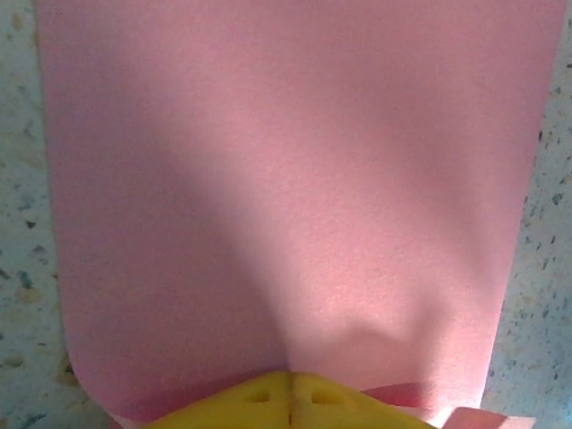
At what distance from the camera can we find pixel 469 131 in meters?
0.104

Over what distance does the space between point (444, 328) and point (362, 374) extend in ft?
0.084

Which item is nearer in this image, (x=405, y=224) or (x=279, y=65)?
(x=279, y=65)

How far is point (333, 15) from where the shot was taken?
3.20 inches

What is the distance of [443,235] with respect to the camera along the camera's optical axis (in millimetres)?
107

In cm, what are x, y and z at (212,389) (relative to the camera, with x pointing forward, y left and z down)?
(8.5, 1.3, 3.2)

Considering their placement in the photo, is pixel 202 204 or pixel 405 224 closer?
pixel 202 204

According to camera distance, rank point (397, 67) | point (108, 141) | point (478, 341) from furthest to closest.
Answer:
1. point (478, 341)
2. point (397, 67)
3. point (108, 141)

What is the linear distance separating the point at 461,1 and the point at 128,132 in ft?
0.232

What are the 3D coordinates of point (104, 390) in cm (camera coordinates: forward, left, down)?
(7.4, 2.9, 2.8)

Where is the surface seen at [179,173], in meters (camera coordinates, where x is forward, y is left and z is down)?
(0.073, 0.017, -0.006)

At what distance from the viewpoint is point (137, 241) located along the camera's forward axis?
2.84 inches

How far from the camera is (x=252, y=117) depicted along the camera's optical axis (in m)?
0.078

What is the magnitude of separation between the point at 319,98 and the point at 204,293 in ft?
0.129

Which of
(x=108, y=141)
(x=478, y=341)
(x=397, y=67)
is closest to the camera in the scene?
(x=108, y=141)

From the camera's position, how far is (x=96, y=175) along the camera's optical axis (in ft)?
0.221

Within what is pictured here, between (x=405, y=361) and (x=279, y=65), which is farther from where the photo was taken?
(x=405, y=361)

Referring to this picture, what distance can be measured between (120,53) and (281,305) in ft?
0.166

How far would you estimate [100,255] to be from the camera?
7.0cm

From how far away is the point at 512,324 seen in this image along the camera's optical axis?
0.426 feet

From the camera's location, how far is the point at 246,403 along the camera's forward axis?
0.077 metres
